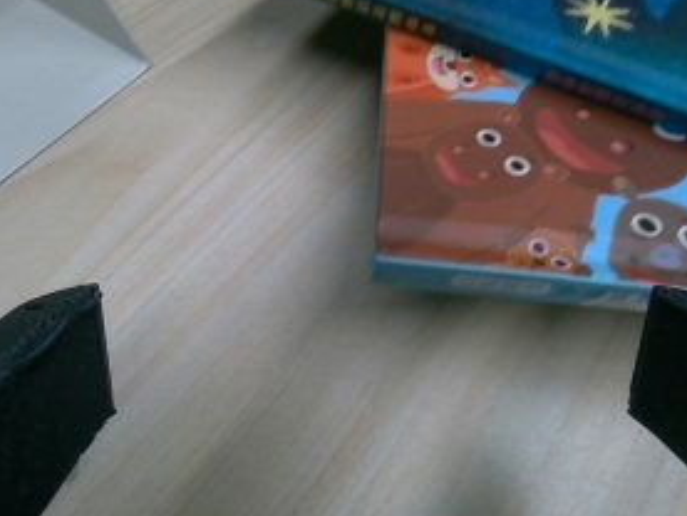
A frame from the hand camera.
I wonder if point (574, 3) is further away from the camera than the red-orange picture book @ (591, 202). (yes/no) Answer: yes
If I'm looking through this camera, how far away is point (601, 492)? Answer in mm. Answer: ~121 mm
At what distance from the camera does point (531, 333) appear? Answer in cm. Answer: ~14.0 cm
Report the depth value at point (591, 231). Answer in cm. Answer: ~11.5 cm
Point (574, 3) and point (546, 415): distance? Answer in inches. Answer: ~4.3 in
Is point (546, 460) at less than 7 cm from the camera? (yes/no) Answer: no
